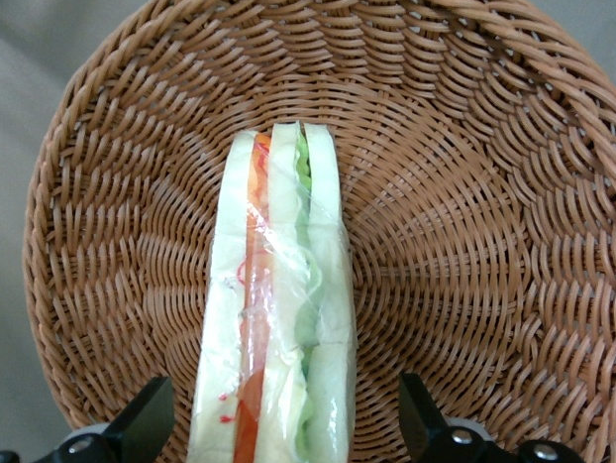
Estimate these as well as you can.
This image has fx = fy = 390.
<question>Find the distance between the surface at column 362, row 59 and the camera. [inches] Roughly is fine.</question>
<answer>Somewhere near 7 inches.</answer>
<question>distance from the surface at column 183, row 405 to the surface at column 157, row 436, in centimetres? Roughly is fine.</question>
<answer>That's roughly 12 centimetres.</answer>
